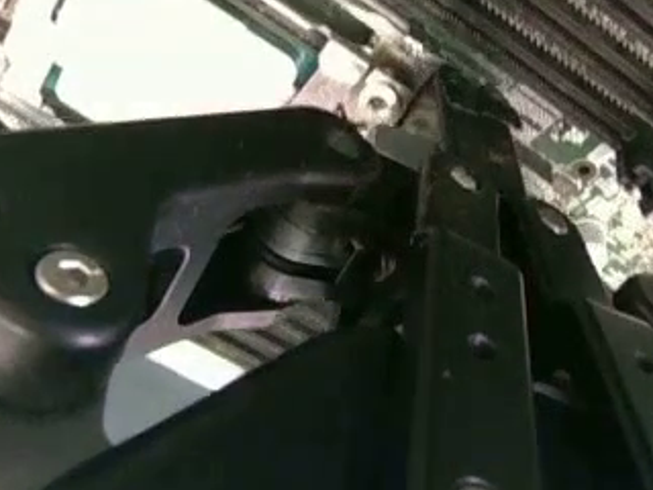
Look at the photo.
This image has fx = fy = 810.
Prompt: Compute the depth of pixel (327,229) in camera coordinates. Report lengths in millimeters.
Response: 113 mm

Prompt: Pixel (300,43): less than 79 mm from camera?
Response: no

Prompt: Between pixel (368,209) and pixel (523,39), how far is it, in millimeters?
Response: 53 mm

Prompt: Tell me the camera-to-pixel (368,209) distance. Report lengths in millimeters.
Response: 114 mm

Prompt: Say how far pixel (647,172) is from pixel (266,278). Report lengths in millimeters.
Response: 75 mm

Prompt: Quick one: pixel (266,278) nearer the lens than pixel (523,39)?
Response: yes

